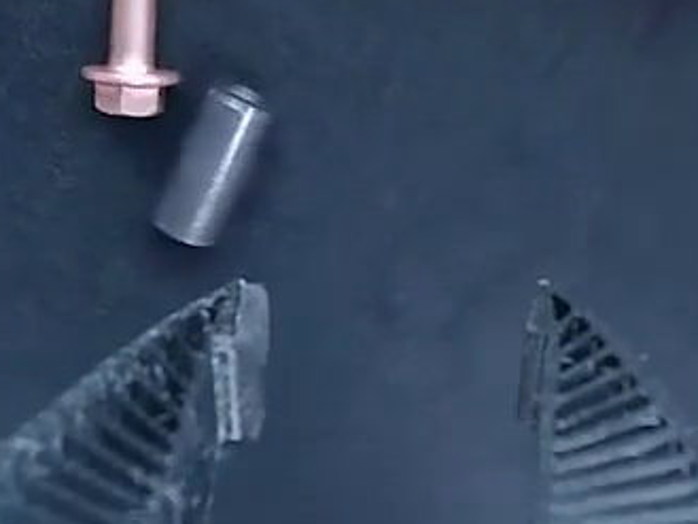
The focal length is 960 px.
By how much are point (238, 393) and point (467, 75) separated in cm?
12.4

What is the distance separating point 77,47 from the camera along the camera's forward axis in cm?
22.0

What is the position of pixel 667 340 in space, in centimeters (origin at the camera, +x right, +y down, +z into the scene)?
(7.7, 1.9, 24.1)

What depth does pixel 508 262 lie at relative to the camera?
0.773ft

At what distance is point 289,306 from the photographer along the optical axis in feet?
0.796

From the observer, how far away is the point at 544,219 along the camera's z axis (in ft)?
0.761

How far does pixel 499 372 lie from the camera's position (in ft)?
0.806

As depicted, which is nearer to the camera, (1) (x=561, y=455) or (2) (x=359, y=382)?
(1) (x=561, y=455)

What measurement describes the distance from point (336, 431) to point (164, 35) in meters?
0.109

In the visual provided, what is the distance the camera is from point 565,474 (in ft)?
0.324

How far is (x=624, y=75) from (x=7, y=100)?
0.145 meters

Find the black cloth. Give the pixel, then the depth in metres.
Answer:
(529, 56), 0.220 metres

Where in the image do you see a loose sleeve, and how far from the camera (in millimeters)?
[211,164], 216 millimeters

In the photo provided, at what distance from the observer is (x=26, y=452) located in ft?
0.322

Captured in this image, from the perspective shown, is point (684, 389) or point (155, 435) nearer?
point (155, 435)

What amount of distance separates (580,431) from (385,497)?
162 millimetres

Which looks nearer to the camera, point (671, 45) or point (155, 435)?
point (155, 435)

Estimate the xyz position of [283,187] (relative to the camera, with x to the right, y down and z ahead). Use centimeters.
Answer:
(-1.6, -1.8, 23.3)

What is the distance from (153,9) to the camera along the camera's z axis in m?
0.214
